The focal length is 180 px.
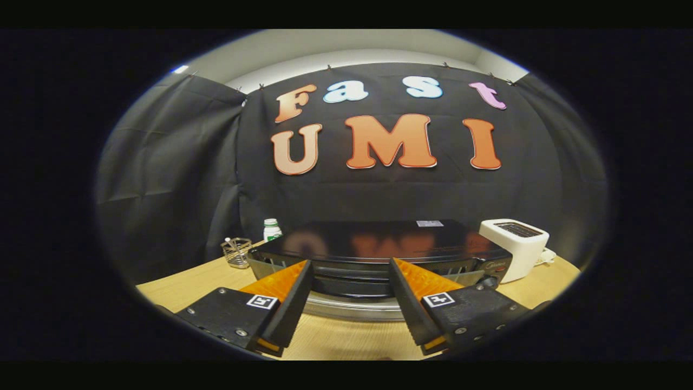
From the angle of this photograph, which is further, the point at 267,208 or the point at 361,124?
the point at 267,208

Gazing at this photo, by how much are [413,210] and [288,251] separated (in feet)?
2.05

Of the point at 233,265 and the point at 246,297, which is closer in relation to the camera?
the point at 246,297

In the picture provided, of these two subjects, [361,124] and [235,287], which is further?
[361,124]

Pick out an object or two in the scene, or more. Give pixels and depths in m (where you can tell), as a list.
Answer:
- green label [272, 229]: 0.540 m
- wooden table [184, 290]
- shiny metal strip [351, 309]

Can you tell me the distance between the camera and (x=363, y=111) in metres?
0.73

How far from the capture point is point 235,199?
0.96 meters

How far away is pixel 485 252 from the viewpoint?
0.21 metres

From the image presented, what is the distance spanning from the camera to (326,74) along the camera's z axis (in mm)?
723

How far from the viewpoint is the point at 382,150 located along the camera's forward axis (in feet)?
2.44

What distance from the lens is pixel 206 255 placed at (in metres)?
0.81

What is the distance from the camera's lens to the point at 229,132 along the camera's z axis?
859mm

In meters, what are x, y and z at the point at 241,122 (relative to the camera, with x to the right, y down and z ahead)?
(-0.728, -0.607, 0.891)

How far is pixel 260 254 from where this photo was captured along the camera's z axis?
25.7 cm

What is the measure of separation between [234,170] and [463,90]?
1437mm

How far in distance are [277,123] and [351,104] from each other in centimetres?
43.3

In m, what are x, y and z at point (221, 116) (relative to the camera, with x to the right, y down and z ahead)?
(-0.822, -0.623, 0.759)

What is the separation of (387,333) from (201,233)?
1115mm
